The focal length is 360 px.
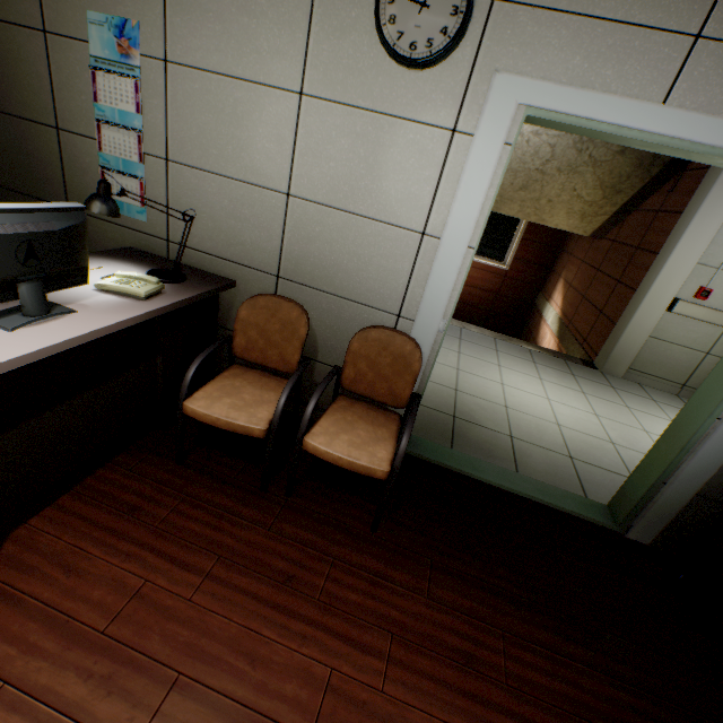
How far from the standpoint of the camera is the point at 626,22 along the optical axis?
1458mm

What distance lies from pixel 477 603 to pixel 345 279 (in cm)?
185

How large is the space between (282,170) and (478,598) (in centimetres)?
248

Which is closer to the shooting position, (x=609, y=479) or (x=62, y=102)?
(x=62, y=102)

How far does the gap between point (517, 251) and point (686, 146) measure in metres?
8.33

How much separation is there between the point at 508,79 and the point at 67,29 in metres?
2.46

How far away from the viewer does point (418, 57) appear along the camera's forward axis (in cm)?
165

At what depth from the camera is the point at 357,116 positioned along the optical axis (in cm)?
184

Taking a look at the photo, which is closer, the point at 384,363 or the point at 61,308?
the point at 61,308

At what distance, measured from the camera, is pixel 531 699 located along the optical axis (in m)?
1.45

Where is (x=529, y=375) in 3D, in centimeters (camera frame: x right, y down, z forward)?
(202, 17, 435)

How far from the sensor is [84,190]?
8.03ft

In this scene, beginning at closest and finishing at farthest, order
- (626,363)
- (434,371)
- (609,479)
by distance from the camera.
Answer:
(609,479) < (434,371) < (626,363)

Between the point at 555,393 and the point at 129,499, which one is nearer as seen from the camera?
the point at 129,499

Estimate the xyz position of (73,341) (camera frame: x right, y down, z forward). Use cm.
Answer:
(-111, -8, 140)

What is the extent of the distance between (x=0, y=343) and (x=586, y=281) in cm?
775

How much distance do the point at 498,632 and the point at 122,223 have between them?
3.24m

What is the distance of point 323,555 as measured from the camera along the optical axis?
5.84 ft

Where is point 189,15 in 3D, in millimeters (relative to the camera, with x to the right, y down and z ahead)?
(-889, -1787, 1866)

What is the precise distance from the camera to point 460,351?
451 cm

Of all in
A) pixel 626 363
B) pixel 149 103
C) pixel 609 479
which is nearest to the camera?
pixel 149 103

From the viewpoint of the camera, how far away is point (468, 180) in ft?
5.92

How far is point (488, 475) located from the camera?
100 inches
